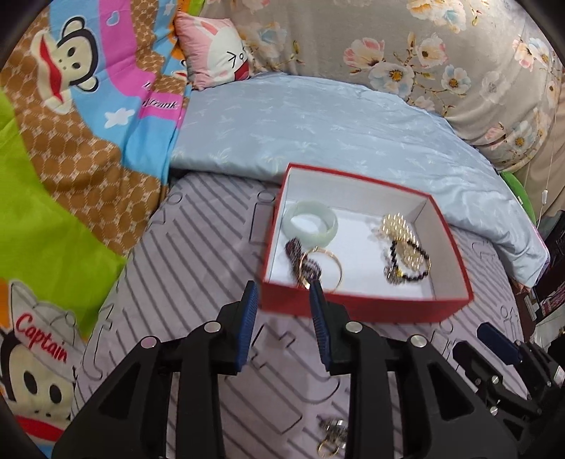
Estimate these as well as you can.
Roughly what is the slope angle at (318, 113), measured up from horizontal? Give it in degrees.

1

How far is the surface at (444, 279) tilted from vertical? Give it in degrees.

2

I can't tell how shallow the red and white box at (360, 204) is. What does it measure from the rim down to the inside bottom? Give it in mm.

64

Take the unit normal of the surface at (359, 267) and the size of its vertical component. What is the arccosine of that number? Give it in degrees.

0

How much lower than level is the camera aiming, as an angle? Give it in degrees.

48

